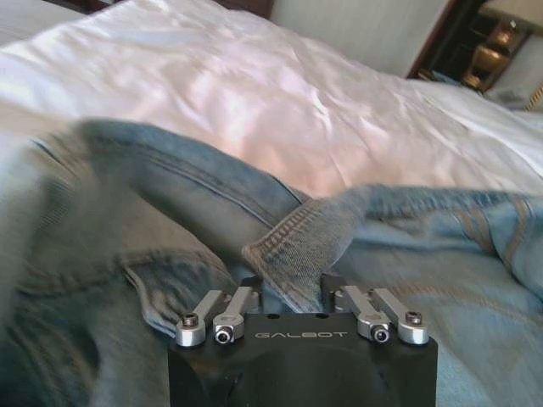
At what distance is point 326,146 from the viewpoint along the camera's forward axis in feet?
1.712

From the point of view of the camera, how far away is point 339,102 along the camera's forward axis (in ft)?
2.445

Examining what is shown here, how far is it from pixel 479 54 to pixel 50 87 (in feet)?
8.295

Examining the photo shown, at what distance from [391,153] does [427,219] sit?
0.805 feet

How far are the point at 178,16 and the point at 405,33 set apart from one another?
3063mm

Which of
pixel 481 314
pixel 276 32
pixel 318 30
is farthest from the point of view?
pixel 318 30

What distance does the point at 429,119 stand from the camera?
0.982 meters

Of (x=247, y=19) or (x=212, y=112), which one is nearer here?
(x=212, y=112)

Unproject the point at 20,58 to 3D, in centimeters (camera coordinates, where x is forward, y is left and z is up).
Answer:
(37.7, 28.6, 17.1)

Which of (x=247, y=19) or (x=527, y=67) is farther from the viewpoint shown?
(x=527, y=67)

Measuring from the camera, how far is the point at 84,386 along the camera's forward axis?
6.41 inches

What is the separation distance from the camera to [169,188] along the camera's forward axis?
0.758ft

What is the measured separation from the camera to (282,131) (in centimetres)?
49.8

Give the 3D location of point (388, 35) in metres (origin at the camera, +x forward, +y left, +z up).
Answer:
(3.212, -1.116, 1.676)

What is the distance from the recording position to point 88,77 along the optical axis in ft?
1.315

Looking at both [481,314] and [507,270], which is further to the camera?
[507,270]

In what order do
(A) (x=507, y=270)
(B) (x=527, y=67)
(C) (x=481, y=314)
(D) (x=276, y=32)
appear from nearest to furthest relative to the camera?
1. (C) (x=481, y=314)
2. (A) (x=507, y=270)
3. (D) (x=276, y=32)
4. (B) (x=527, y=67)

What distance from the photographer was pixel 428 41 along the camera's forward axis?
3.180m

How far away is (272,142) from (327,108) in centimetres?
22.2

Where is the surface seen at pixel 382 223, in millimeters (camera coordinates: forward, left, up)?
(348, -114, -16)

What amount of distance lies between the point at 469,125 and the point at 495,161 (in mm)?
328

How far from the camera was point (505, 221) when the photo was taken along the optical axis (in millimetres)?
385

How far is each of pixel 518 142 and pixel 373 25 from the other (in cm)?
274.0
